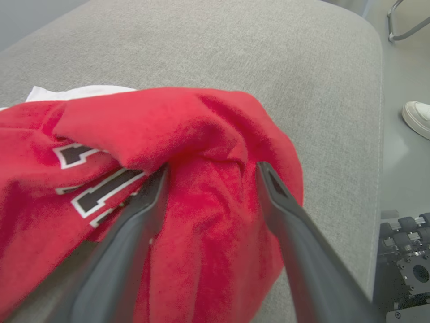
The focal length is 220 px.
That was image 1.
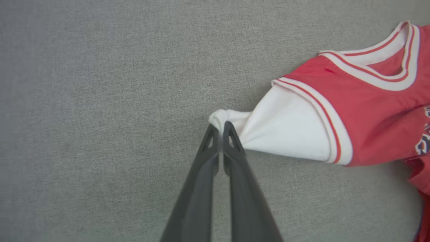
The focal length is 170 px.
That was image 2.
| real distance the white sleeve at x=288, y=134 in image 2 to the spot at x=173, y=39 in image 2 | 0.143 m |
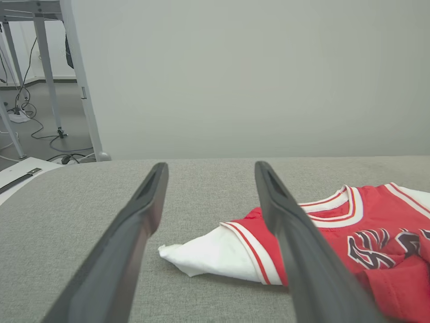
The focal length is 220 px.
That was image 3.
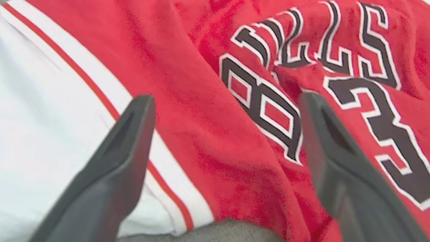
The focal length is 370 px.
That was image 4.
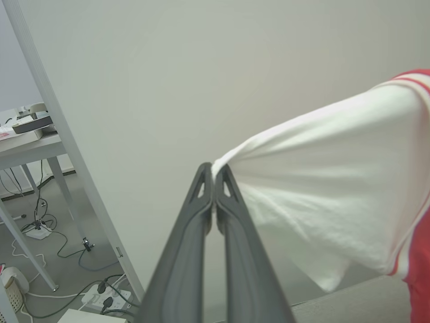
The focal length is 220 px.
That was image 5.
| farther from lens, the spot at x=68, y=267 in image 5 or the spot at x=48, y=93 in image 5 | the spot at x=68, y=267 in image 5 |
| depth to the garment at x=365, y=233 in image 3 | 0.234 m |
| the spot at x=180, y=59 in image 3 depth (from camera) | 0.538 m |
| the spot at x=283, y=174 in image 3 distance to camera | 0.399 m |
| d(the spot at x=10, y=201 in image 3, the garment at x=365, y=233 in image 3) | 0.490 m |
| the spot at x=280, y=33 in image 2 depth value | 0.184 m |
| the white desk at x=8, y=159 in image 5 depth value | 0.483 m |
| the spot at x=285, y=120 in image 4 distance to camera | 0.196 m |
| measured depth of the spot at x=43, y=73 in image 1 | 0.231 m |
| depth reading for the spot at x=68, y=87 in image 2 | 0.153 m |
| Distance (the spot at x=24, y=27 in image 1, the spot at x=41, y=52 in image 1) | 0.294 m |
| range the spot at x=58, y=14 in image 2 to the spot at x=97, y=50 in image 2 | 0.067 m |
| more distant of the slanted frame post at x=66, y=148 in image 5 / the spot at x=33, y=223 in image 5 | the spot at x=33, y=223 in image 5 |
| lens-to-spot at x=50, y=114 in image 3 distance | 1.478 m |
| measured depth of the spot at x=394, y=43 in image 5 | 0.428 m |
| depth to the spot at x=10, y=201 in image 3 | 0.323 m |
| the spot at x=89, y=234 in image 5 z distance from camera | 1.279 m |
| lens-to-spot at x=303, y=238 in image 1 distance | 0.071 m |
